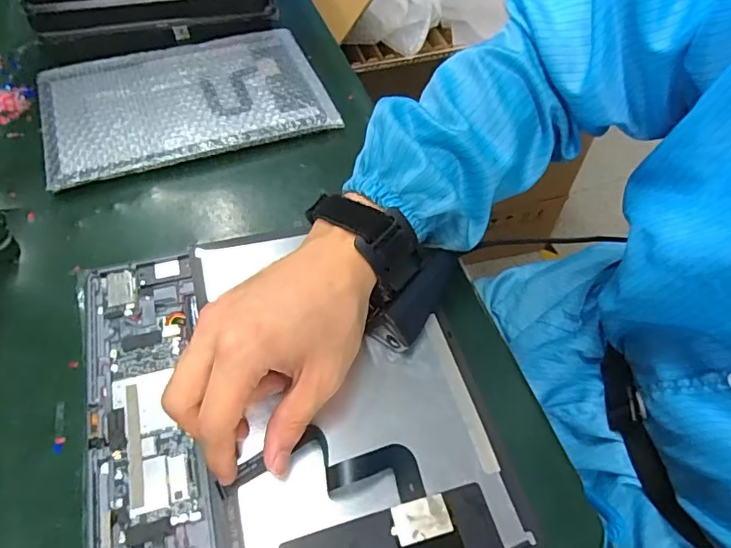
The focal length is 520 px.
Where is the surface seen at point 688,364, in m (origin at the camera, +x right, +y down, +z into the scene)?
(0.204, 0.057, 0.326)

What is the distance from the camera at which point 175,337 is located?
348mm

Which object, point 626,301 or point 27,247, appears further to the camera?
point 27,247

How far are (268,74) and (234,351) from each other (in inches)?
14.85

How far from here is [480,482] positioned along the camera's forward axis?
29.8 cm

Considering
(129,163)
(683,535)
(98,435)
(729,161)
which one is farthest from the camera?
(129,163)

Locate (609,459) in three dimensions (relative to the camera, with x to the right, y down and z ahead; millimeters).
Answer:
(194, 148, 410)

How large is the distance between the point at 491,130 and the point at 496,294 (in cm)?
31.4

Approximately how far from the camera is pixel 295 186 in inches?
18.56

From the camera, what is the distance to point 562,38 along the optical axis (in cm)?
33.2

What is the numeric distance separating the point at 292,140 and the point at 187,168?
0.103 metres

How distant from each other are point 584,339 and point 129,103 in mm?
482

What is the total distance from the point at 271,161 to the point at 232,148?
38 millimetres

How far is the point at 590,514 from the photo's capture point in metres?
0.320

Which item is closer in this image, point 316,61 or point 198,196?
point 198,196

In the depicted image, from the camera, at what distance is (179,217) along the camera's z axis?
44.2 centimetres

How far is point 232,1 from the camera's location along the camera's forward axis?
0.580m

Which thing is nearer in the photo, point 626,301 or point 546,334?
point 626,301

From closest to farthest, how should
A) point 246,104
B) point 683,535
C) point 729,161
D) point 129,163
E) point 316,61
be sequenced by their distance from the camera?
point 729,161
point 683,535
point 129,163
point 246,104
point 316,61

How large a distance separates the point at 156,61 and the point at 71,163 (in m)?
0.158

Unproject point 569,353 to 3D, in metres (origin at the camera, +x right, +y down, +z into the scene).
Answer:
(0.183, 0.071, 0.463)

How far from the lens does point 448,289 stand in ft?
1.384

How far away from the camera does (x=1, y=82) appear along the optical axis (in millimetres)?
536
